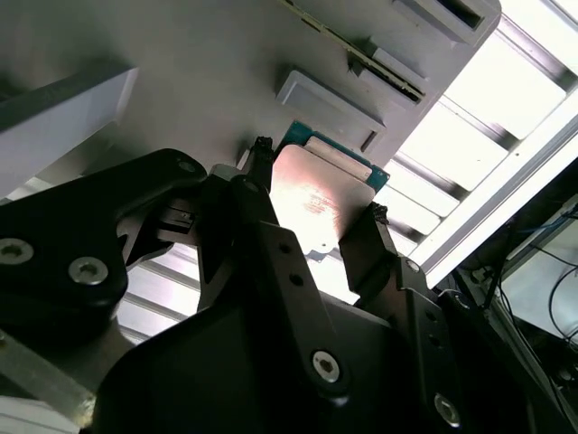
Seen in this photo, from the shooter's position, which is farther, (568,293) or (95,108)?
(568,293)

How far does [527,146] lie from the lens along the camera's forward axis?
20.8cm

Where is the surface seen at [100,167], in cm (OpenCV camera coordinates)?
(-11.1, -2.8, 21.2)

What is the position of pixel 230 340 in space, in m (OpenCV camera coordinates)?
(-0.011, 0.024, 0.068)

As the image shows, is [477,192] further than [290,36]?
Yes

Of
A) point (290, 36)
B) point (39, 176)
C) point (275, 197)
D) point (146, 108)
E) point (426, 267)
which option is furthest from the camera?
point (426, 267)

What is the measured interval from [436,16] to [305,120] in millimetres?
75

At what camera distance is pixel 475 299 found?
1030 millimetres

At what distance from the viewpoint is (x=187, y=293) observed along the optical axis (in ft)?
0.905

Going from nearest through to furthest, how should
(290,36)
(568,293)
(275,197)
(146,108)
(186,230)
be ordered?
(186,230)
(275,197)
(290,36)
(146,108)
(568,293)

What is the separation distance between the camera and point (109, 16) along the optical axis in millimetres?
169

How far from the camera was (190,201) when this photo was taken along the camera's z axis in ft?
0.341

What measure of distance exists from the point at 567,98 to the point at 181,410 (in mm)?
238

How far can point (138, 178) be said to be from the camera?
3.65 inches

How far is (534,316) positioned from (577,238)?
367 mm

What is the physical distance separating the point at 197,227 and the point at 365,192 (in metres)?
0.068

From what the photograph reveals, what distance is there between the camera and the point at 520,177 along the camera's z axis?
8.61 inches

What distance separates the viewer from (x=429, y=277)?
262 millimetres

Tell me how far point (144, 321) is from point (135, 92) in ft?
0.617

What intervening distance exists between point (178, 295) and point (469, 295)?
1016 millimetres

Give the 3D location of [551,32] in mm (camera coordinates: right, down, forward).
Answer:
(131, -91, 176)

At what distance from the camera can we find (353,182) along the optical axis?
139mm
